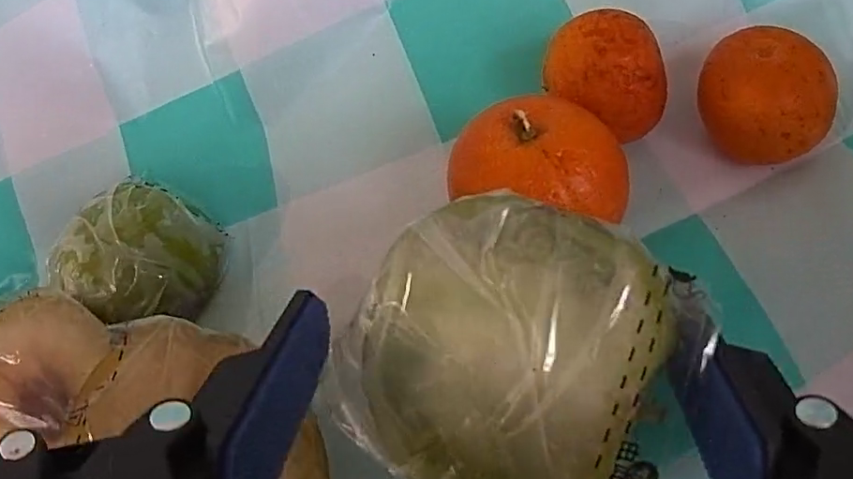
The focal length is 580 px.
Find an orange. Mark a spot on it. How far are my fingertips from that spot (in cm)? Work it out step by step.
Where the fingertips would meet: at (494, 305), depth: about 13.1 cm
Orange: at (542, 149), depth: about 13.0 cm
Forward = object depth - fingertip depth = 13.0 - 13.1 = -0.1 cm
Right of the fingertips: about 1.1 cm
Down from the fingertips: about -3.6 cm
Total distance = sqrt(forward^2 + right^2 + down^2) = sqrt((-0.1)^2 + 1.1^2 + (-3.6)^2) = 3.8 cm
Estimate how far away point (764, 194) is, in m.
0.152
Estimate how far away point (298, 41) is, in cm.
19.0
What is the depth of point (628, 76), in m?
0.148
